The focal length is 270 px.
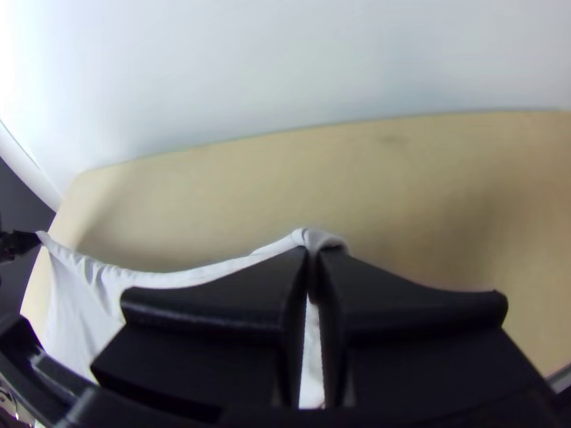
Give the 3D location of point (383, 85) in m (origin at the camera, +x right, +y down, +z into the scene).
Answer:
(0.128, -0.169, 0.314)

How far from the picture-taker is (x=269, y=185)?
13.25 inches

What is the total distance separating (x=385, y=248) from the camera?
0.24 meters

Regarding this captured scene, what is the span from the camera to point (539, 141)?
211mm

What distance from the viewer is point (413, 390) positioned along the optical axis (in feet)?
0.10

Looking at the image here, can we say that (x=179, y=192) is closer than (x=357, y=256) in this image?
No

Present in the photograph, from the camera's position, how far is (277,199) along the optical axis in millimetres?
319

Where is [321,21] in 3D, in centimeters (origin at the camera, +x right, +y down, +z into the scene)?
(3.7, -22.0, 25.5)

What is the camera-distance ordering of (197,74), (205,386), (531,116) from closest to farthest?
(205,386) < (531,116) < (197,74)

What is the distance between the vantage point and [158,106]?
16.18 inches

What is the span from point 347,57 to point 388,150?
0.13 metres

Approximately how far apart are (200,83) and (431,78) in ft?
1.08

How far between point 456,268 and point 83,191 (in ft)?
2.63

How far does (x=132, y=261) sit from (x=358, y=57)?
0.42 metres

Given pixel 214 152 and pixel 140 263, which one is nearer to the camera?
pixel 140 263

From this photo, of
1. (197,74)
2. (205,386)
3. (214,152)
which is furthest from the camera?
(214,152)

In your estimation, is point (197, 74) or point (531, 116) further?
point (197, 74)

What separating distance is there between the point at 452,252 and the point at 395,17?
26.0 cm

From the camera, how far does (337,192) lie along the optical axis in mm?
292

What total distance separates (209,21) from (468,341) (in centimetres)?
37.4

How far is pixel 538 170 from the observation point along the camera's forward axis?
198mm

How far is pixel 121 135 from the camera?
48.7 cm

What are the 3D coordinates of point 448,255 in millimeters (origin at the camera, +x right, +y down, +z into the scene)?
(140, 41, 207)
